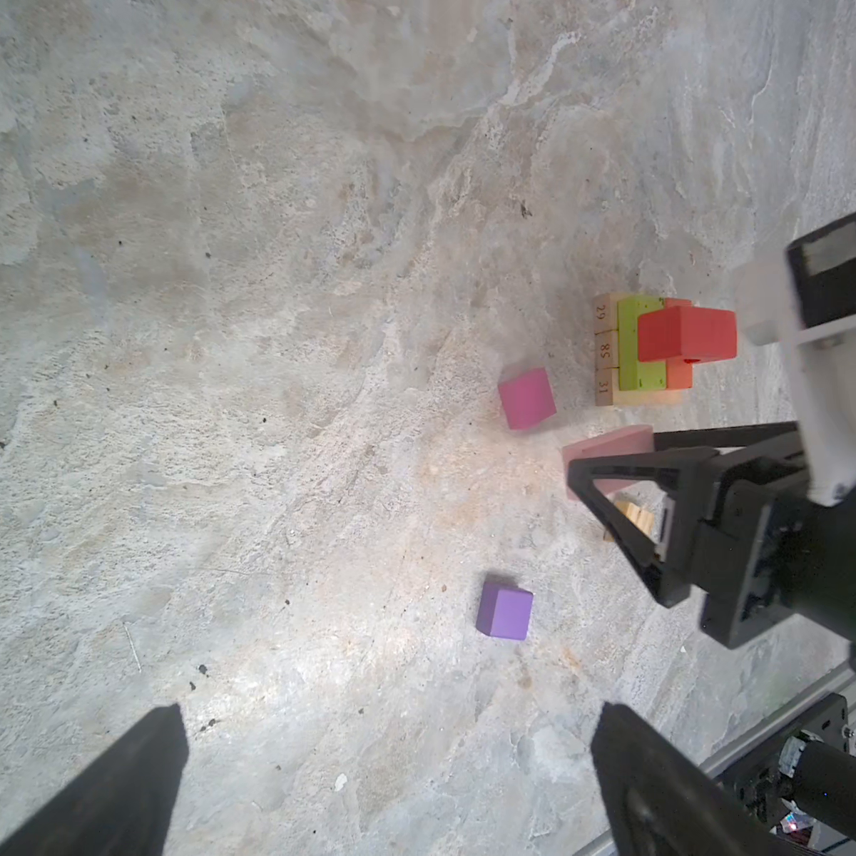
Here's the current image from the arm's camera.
Query: How far away from the fingertips is the wood block tower @ column 663, row 348, in inches? Answer in JSON.
Result: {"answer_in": 12.0}
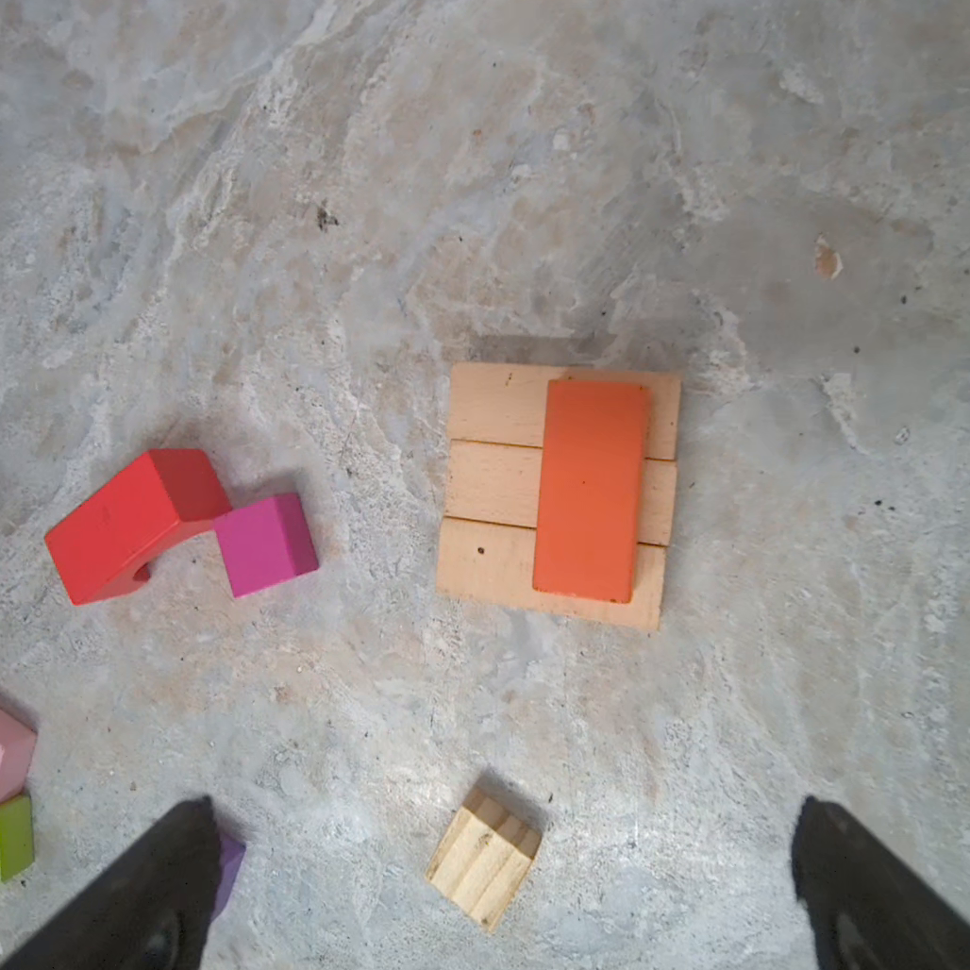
Query: How far away from the fingertips is the small tan block @ column 480, row 856, in inches? Answer in JSON.
Result: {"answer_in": 5.5}
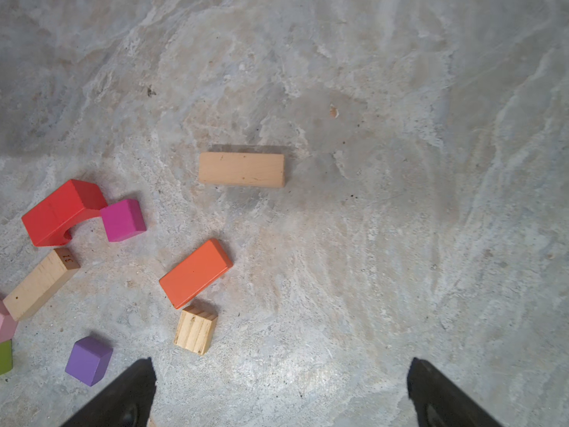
Query: How far away from the fingertips is the small tan cube, in inches? Answer in JSON.
Result: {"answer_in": 6.0}
